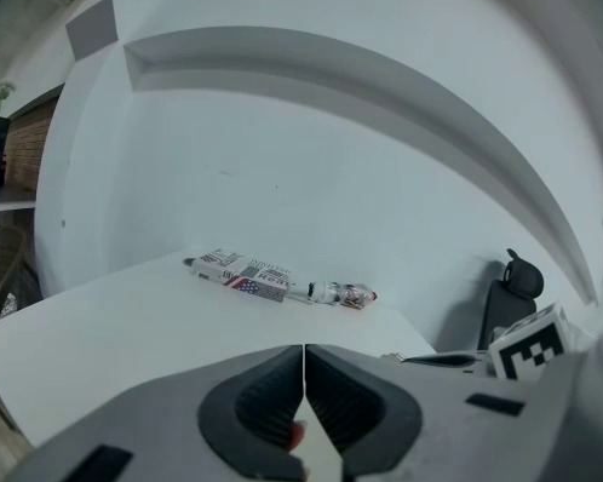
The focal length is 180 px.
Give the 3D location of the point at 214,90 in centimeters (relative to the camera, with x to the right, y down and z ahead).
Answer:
(-30.3, -54.0, 51.3)

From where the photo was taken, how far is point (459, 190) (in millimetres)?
560

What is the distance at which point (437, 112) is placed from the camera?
0.480 meters

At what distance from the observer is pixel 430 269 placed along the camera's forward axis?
602 millimetres

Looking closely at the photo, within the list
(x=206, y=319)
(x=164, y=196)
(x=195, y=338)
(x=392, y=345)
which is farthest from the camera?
(x=164, y=196)

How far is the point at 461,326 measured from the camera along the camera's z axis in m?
0.642

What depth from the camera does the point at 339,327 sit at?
400 millimetres

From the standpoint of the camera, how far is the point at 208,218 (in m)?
0.576

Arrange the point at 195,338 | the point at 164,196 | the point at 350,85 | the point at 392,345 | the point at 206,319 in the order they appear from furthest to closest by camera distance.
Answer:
the point at 164,196
the point at 350,85
the point at 392,345
the point at 206,319
the point at 195,338

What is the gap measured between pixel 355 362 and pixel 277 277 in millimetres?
438

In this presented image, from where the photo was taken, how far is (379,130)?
1.760 ft

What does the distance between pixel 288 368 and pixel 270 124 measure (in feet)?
2.107

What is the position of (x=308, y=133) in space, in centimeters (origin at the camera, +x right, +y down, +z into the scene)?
(2.2, -34.3, 54.0)

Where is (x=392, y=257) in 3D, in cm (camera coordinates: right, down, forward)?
(31.8, 5.5, 59.5)

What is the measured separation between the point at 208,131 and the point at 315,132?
1.174 feet

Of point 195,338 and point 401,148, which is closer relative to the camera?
point 195,338

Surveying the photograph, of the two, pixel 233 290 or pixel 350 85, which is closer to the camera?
pixel 233 290

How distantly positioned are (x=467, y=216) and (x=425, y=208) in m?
0.218

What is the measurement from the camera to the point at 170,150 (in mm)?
540

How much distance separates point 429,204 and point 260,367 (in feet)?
2.332

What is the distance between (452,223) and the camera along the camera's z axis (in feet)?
1.894

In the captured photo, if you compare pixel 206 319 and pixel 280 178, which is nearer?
pixel 206 319

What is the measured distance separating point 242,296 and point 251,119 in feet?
1.795
